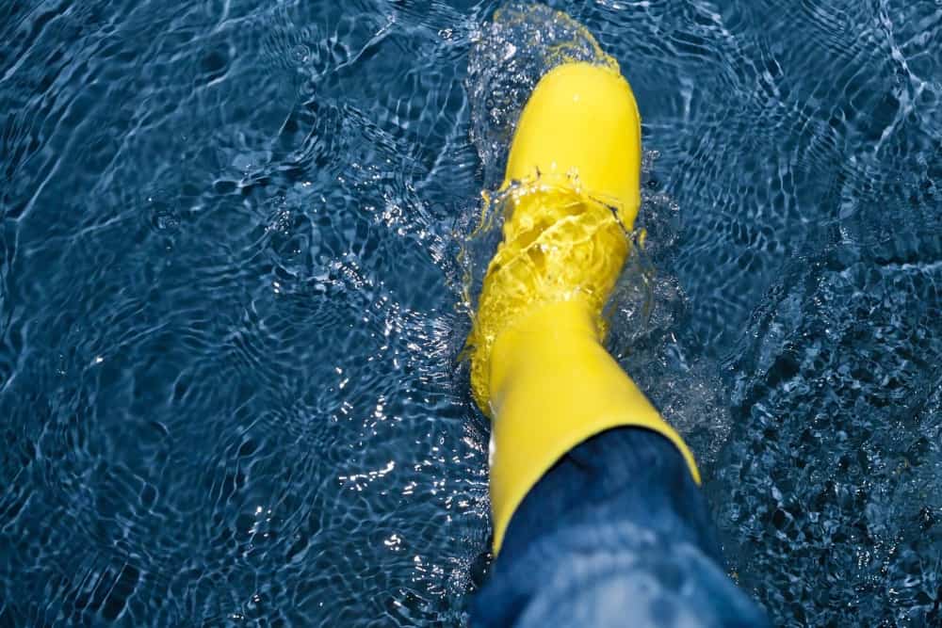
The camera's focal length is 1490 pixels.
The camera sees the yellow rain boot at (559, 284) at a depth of 97.1 centimetres.
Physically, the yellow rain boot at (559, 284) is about 33.0 centimetres in length.
